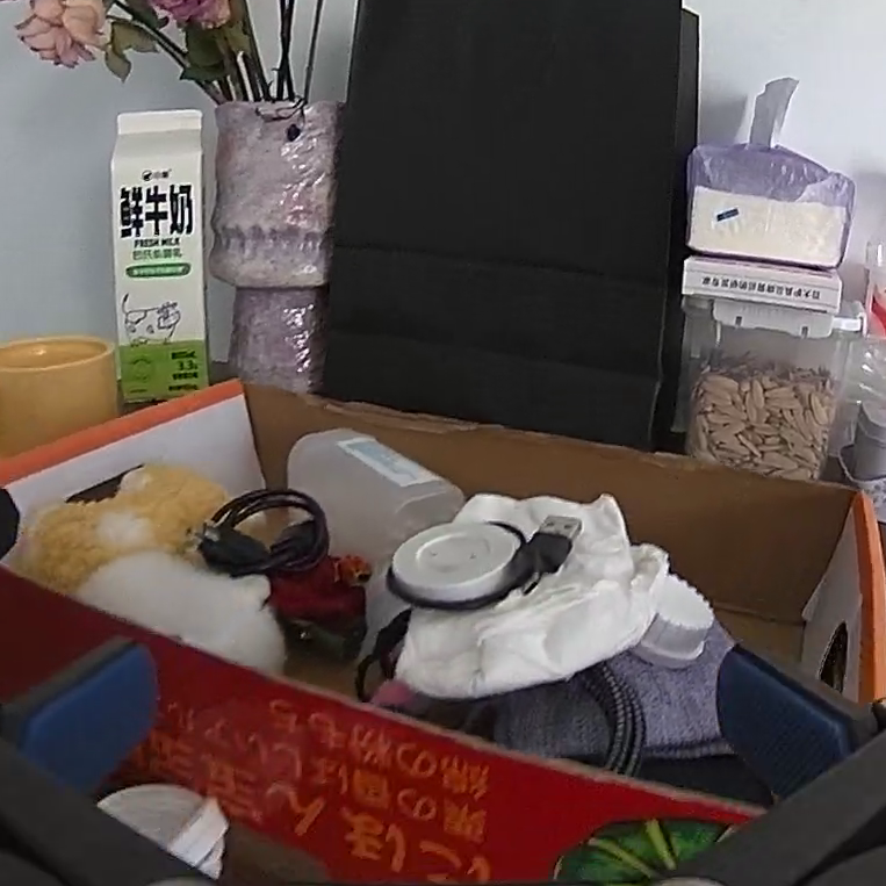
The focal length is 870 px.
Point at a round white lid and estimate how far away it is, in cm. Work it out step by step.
Position in the image: (452, 562)
Edges: (390, 568), (515, 557)
Apparent span = √((515 - 390)² + (568 - 557)²) = 125 px
Physical span ≈ 4.0 cm
Distance from the camera = focal length · physical span / apparent span = 870 · 4.0 / 125 = 27.8 cm
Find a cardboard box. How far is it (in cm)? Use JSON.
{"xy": [375, 793], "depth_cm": 20.1}
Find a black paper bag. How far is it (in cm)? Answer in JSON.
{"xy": [517, 132], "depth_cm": 56.1}
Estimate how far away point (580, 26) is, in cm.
52.4
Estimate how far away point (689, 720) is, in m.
0.24
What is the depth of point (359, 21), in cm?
58.7
